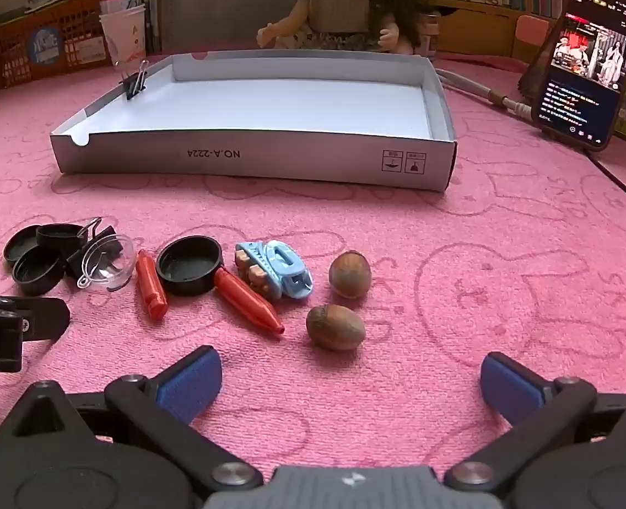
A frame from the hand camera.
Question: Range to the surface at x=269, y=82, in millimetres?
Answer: 427 millimetres

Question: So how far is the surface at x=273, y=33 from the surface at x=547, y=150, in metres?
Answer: 0.366 metres

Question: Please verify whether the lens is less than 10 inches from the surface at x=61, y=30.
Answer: No

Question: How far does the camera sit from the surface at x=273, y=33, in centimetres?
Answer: 47.9 centimetres

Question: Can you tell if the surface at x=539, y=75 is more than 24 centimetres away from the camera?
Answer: Yes

